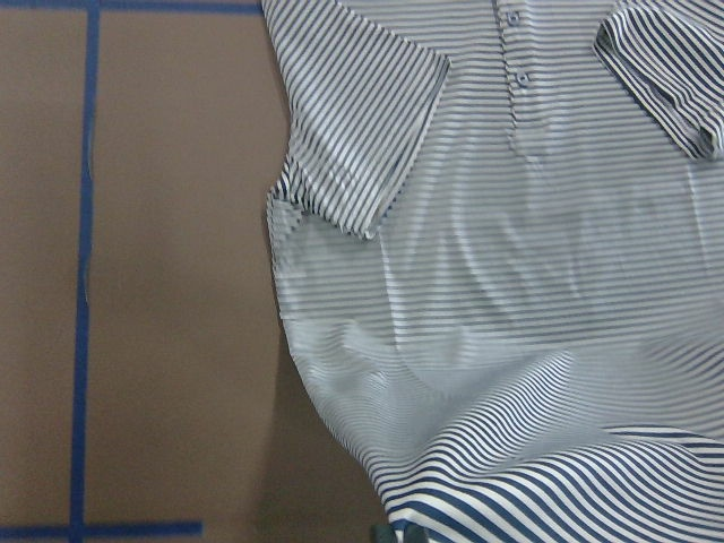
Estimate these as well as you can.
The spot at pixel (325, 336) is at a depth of 41 cm.
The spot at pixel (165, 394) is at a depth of 40 cm.
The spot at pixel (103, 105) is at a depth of 42 cm.
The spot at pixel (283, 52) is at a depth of 43 cm.
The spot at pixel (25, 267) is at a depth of 40 cm.
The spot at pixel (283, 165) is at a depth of 42 cm.
